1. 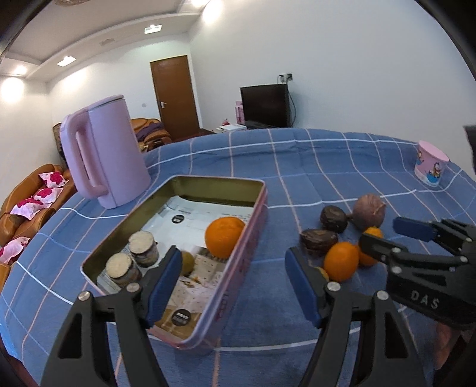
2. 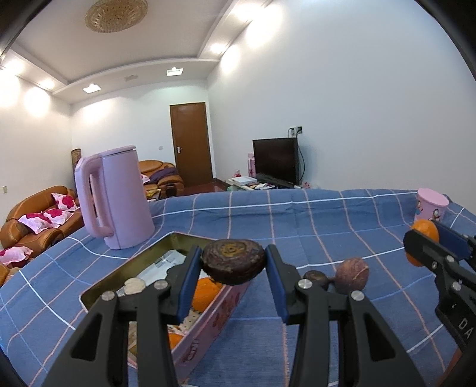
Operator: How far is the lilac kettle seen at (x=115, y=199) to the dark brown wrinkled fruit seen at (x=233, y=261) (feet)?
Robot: 1.1
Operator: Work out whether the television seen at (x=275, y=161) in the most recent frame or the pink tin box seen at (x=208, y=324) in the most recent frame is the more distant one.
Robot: television
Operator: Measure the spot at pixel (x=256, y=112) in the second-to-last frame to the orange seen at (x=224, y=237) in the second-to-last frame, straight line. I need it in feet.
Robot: 6.3
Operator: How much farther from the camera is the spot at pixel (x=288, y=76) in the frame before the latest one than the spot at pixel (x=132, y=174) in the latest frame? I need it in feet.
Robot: 3.2
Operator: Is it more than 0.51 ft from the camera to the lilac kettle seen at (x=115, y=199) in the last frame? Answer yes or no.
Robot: yes
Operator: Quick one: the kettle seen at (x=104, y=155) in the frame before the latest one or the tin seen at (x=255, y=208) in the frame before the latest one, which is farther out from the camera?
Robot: kettle
